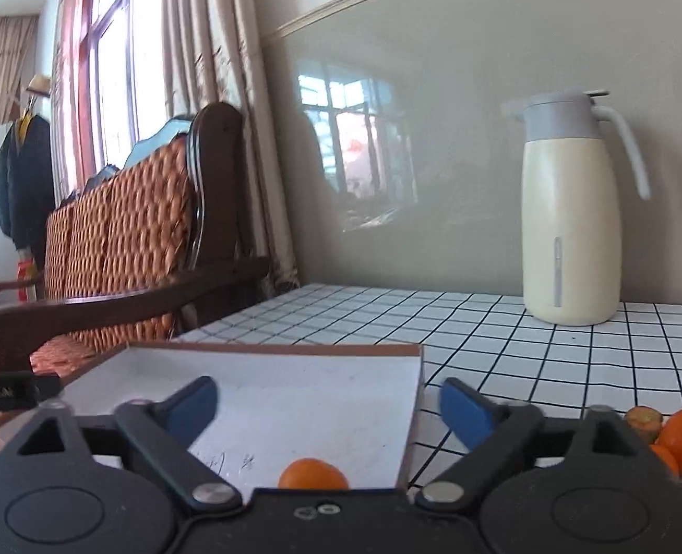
- How far would I have to move to get from the point at <69, 80> to the point at <528, 43> in a straight line (mm)? Number only.
= 2130
- From where this photo was taken, how far away is the point at <69, 80> (mm)? Number only.
= 1505
- Distance from camera: which is greater, the point at <528, 43> or the point at <135, 202>?
= point at <135, 202>
- Give me the range from the camera to the point at <510, 335>. Report lengths in mm. Number only.
= 406
